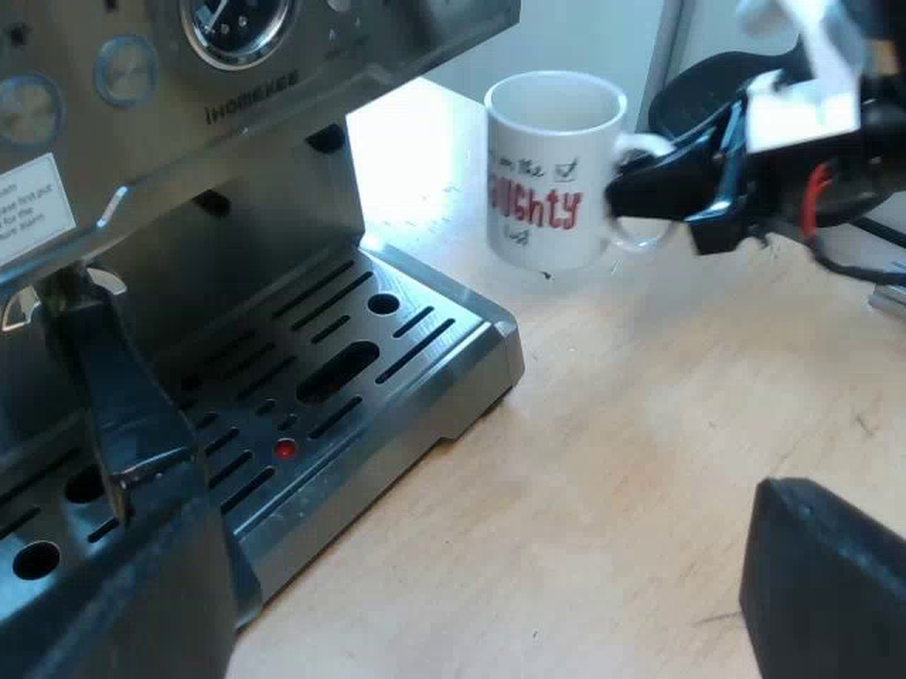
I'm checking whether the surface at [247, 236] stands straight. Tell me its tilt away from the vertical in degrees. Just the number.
1
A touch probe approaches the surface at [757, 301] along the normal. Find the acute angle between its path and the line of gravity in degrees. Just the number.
0
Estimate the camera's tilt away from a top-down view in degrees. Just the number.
46
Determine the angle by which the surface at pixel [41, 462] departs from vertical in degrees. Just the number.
82
